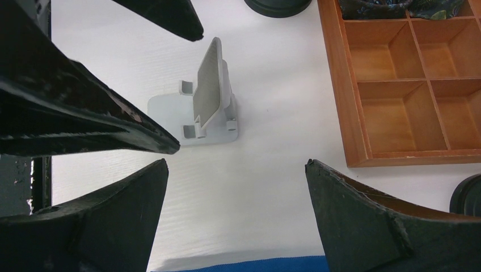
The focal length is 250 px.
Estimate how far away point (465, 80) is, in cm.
27.9
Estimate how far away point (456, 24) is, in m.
0.308
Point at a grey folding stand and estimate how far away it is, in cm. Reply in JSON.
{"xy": [195, 113], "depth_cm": 25.7}
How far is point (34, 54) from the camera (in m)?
0.066
